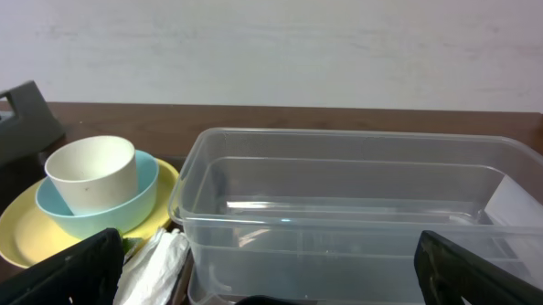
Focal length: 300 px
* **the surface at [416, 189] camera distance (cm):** 34.2
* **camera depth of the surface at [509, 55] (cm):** 54.6
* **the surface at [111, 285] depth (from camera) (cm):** 8.9
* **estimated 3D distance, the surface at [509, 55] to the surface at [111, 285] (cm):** 70.3
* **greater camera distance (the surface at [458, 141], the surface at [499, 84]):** surface at [499, 84]
